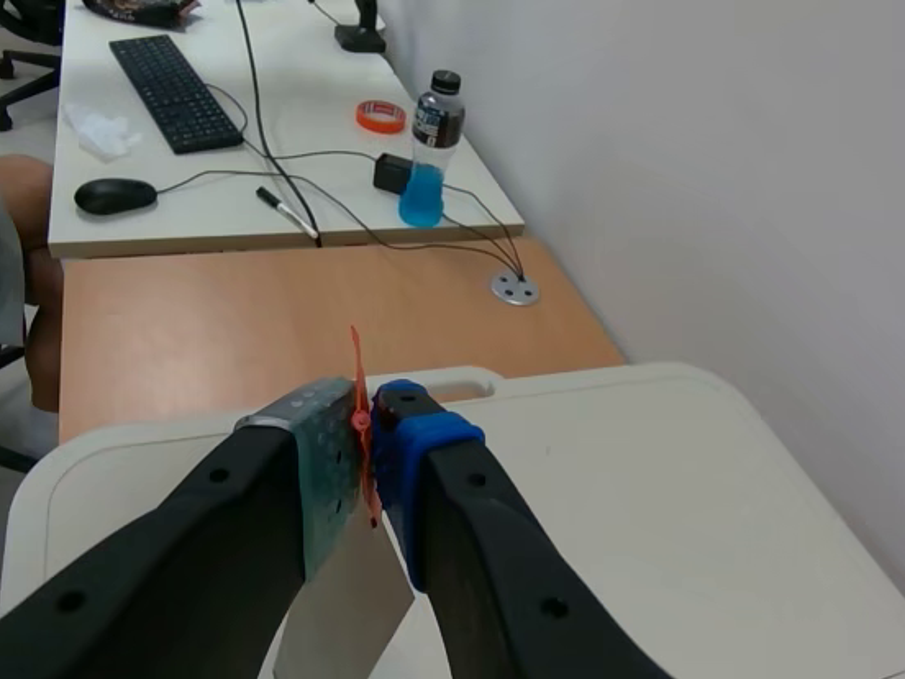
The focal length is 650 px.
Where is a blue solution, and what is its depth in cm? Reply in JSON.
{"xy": [422, 205], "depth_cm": 98.0}
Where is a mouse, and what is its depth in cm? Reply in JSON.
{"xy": [109, 195], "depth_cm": 87.0}
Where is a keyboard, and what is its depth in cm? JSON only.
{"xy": [184, 110], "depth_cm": 106.5}
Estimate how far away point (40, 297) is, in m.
1.06
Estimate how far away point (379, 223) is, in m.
0.97
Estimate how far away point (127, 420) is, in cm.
67.5
